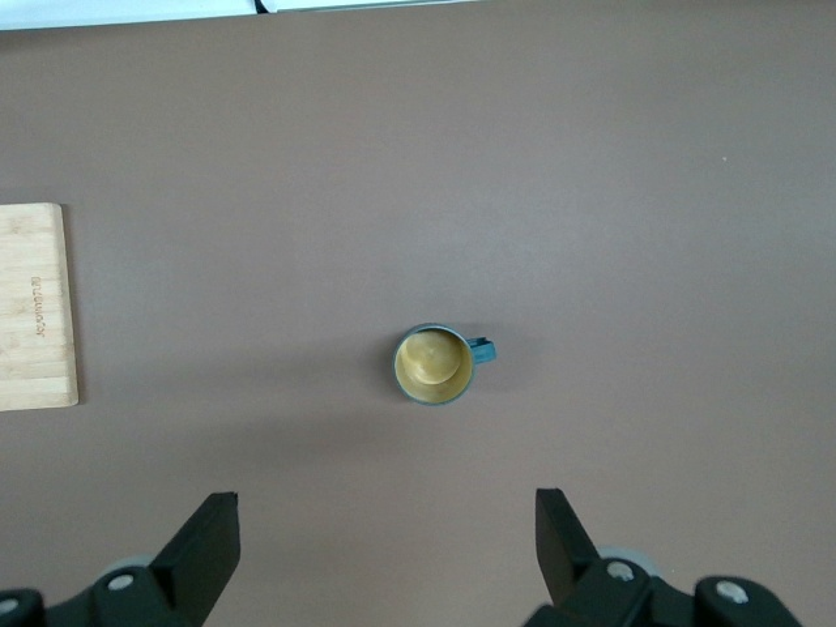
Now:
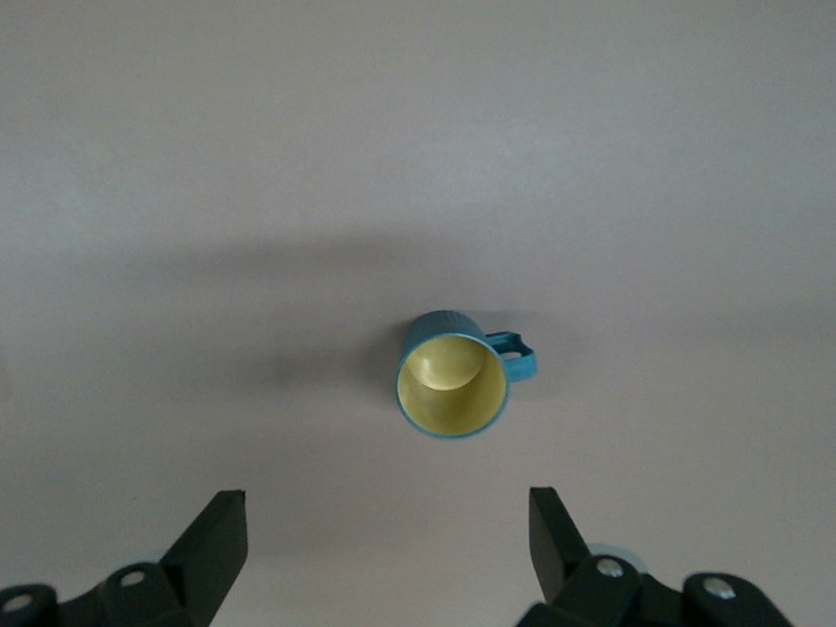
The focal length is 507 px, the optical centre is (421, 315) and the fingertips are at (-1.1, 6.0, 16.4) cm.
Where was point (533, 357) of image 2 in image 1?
[492, 345]
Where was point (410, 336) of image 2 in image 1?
[404, 335]
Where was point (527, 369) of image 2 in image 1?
[487, 353]
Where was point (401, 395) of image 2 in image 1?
[397, 375]
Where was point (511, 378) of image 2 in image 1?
[476, 360]
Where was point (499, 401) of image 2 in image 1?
[468, 378]
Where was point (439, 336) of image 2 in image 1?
[424, 330]
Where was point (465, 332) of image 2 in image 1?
[443, 327]
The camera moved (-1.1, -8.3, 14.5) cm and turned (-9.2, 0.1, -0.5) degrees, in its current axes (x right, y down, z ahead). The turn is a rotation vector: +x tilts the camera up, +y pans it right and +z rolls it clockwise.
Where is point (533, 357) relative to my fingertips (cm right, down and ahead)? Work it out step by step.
Same point in image 1: (492, 345)
Lens distortion: small
With the camera's turn undone = (492, 345) rotated by (9.2, -0.1, 0.5) degrees = (491, 264)
Shift in y = 264 - 357 = -93 px
Pixels from centre = 264 - 315 = -51 px
Depth = (focal length × move down - pixels from centre × move ahead) / shift = (507 × (-8.3) - (-51) × 14.5) / (-93) = (-4208.1 - (-739.5)) / (-93) = -3468.6 / (-93) = 37.3 cm
Right of the camera = (x - centre x) × depth / focal length = (533 - 421) × 37.3 / 507 = 8.2 cm
Down from the camera = (y - centre y) × depth / focal length = (357 - 315) × 37.3 / 507 = 3.1 cm
From the fingertips = (right, down, depth) - fingertips = (8.2, 3.1, 37.3) - (-1.1, 6.0, 16.4) = (9.3, -2.9, 20.9) cm
Between the fingers? no
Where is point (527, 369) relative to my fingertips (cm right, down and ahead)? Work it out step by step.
Same point in image 1: (487, 353)
Lens distortion: small
With the camera's turn undone = (487, 353) rotated by (9.2, -0.1, 0.5) degrees = (486, 272)
Shift in y = 272 - 369 = -97 px
Pixels from centre = 272 - 315 = -43 px
Depth = (focal length × move down - pixels from centre × move ahead) / shift = (507 × (-8.3) - (-43) × 14.5) / (-97) = (-4208.1 - (-623.5)) / (-97) = -3584.6 / (-97) = 37.0 cm
Right of the camera = (x - centre x) × depth / focal length = (527 - 421) × 37.0 / 507 = 7.7 cm
Down from the camera = (y - centre y) × depth / focal length = (369 - 315) × 37.0 / 507 = 3.9 cm
From the fingertips = (right, down, depth) - fingertips = (7.7, 3.9, 37.0) - (-1.1, 6.0, 16.4) = (8.8, -2.1, 20.6) cm
Between the fingers? no
